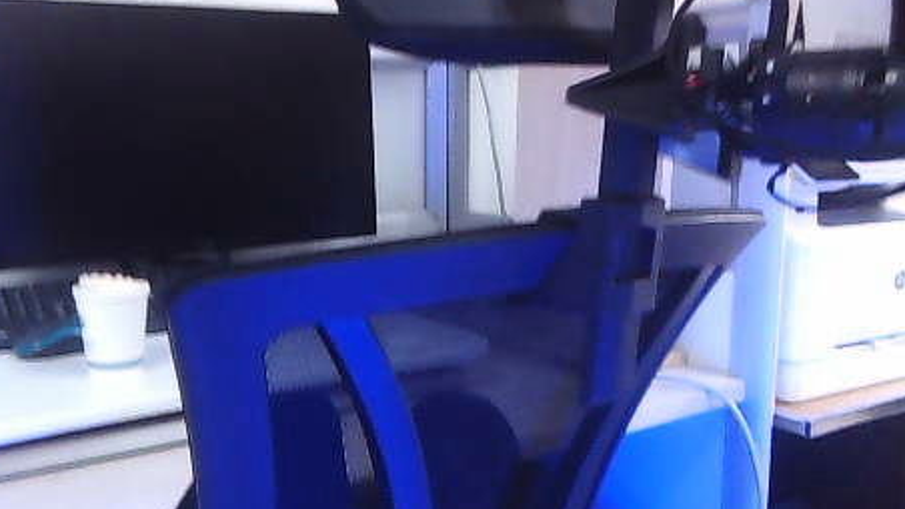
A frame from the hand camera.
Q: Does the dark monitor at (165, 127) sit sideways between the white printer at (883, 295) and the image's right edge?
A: no
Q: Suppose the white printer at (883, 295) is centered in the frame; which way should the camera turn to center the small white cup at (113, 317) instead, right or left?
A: left
